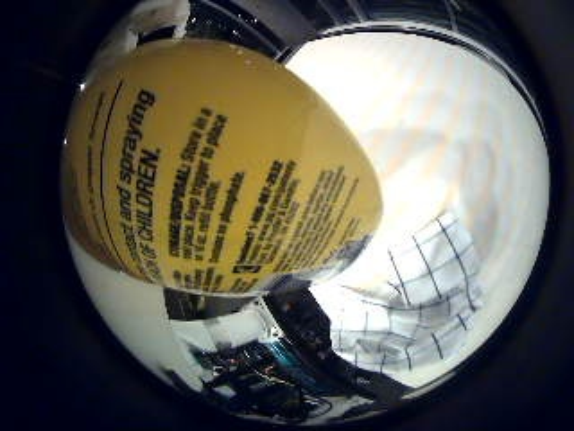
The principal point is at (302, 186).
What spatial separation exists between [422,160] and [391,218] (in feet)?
0.449

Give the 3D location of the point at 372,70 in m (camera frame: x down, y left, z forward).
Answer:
(-0.393, -0.226, 0.367)

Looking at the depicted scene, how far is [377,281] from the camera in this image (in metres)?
0.208

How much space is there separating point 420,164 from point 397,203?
9.7 centimetres

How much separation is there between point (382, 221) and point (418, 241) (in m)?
0.083

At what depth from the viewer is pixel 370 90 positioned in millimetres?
352

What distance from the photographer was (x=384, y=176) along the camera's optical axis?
0.272m

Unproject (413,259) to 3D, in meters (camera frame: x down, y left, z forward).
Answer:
(0.147, -0.193, 0.184)

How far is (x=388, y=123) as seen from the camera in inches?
11.56

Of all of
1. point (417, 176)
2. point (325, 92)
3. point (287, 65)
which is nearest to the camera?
point (417, 176)

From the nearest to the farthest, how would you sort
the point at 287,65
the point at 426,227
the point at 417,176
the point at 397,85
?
1. the point at 426,227
2. the point at 417,176
3. the point at 397,85
4. the point at 287,65

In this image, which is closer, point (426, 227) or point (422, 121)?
point (426, 227)

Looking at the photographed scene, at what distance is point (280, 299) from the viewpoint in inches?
13.27

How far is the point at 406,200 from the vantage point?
230 mm

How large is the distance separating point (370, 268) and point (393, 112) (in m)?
0.375

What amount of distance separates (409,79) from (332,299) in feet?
2.063

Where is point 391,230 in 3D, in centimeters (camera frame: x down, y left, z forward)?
(10.0, -16.3, 23.0)

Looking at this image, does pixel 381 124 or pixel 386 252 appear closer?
pixel 386 252

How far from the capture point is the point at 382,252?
0.226 metres

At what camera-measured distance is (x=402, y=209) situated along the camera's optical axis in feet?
0.752

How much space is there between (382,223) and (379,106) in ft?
1.003

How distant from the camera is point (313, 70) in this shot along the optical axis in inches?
23.72

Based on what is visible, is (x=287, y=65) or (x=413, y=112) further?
(x=287, y=65)
